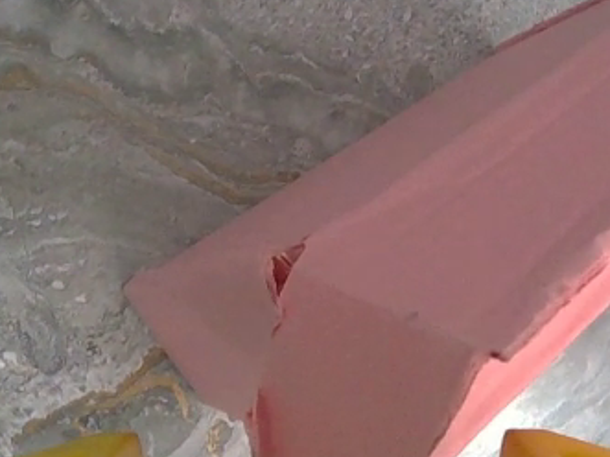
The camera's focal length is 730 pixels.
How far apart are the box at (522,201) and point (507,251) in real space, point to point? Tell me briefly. roughly 1.2 cm
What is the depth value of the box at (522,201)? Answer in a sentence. The camera is 9.6 cm from the box at (522,201).
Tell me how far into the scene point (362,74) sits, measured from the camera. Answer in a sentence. It's about 23.3 cm away.
